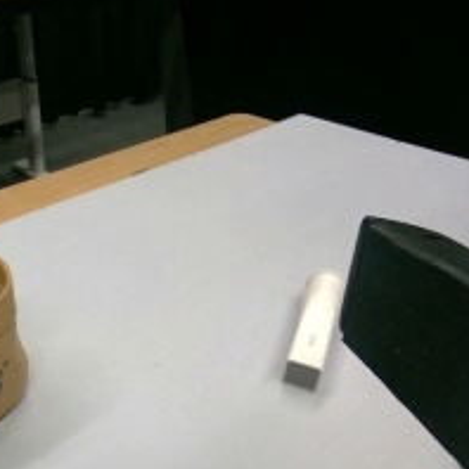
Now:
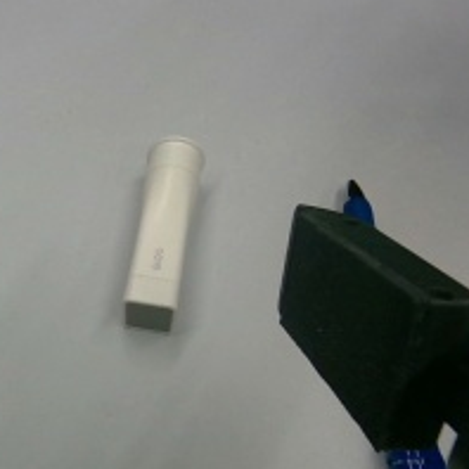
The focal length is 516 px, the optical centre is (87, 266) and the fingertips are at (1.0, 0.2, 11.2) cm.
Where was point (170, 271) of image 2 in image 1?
[320, 348]
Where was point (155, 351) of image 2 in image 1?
[301, 401]
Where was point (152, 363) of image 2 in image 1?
[300, 407]
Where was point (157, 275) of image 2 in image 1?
[310, 350]
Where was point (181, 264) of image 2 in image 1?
[327, 346]
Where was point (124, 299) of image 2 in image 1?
[286, 360]
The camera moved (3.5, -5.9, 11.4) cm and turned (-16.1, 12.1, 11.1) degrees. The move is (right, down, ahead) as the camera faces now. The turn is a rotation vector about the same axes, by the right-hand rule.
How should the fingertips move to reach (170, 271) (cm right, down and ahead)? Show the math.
In image 1: (320, 348)
Lens distortion: small
With the camera's turn undone = (320, 348) rotated by (16.1, -12.1, -11.1) degrees = (196, 168)
Parallax in y = 168 - 271 = -103 px
Pixels from centre = 168 - 266 = -98 px
Depth = (focal length * move down - pixels from centre * move ahead) / parallax = (516 * (-5.9) - (-98) * 11.4) / (-103) = (-3044.4 - (-1117.2)) / (-103) = -1927.2 / (-103) = 18.7 cm
Right of the camera = (x - centre x) * depth / focal length = (170 - 87) * 18.7 / 516 = 3.0 cm
Down from the camera = (y - centre y) * depth / focal length = (271 - 266) * 18.7 / 516 = 0.2 cm
From the fingertips = (right, down, depth) - fingertips = (3.0, 0.2, 18.7) - (1.0, 0.2, 11.2) = (2.0, 0.0, 7.5) cm
Would closing now pinch that exact spot? no
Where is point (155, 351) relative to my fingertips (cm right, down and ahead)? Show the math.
In image 1: (301, 401)
Lens distortion: small
With the camera's turn undone = (301, 401) rotated by (16.1, -12.1, -11.1) degrees = (185, 220)
Parallax in y = 220 - 351 = -131 px
Pixels from centre = 220 - 266 = -46 px
Depth = (focal length * move down - pixels from centre * move ahead) / parallax = (516 * (-5.9) - (-46) * 11.4) / (-131) = (-3044.4 - (-524.4)) / (-131) = -2520 / (-131) = 19.2 cm
Right of the camera = (x - centre x) * depth / focal length = (155 - 87) * 19.2 / 516 = 2.5 cm
Down from the camera = (y - centre y) * depth / focal length = (351 - 266) * 19.2 / 516 = 3.2 cm
From the fingertips = (right, down, depth) - fingertips = (2.5, 3.2, 19.2) - (1.0, 0.2, 11.2) = (1.5, 3.0, 8.0) cm
Would closing now pinch that exact spot? no
